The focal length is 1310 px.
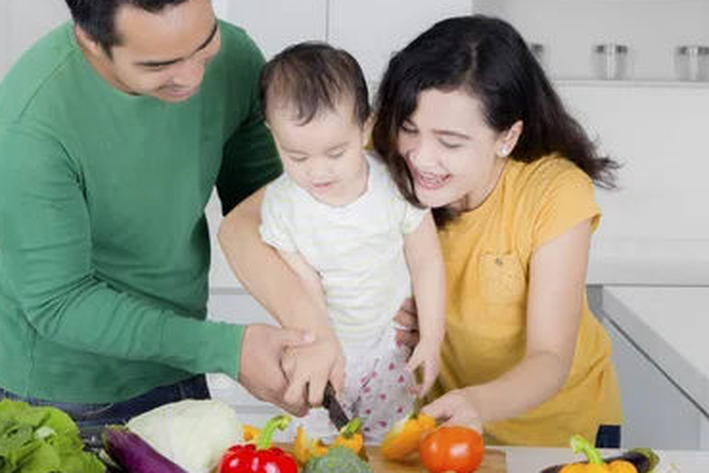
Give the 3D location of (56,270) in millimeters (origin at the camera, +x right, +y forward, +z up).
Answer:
(-425, 1871, -49)

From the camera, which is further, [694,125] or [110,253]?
[694,125]

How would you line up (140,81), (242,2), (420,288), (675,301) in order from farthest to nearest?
1. (242,2)
2. (675,301)
3. (420,288)
4. (140,81)

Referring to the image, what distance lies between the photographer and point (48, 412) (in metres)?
1.39

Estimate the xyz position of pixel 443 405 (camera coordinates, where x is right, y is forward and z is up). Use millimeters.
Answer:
(117, 1719, -221)

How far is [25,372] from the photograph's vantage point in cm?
211

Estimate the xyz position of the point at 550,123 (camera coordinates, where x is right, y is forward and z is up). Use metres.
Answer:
(0.32, 2.13, 0.18)

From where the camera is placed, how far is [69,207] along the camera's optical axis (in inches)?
73.8

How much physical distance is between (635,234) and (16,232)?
362 centimetres

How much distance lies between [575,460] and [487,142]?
1.72 ft

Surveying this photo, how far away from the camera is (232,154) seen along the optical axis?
226cm

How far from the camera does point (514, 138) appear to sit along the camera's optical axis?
2092 mm

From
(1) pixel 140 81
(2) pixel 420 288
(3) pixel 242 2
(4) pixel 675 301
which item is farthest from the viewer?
(3) pixel 242 2

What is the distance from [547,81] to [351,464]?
0.91 m

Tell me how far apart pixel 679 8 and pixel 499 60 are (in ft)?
10.6

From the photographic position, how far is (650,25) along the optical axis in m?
5.04

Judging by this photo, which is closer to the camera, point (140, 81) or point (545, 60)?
point (140, 81)

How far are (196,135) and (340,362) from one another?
17.5 inches

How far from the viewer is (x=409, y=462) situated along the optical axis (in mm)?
1621

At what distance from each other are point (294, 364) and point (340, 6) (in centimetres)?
297

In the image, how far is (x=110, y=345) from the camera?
6.14 ft

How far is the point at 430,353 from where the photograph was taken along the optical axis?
206cm

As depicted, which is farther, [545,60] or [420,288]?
[545,60]
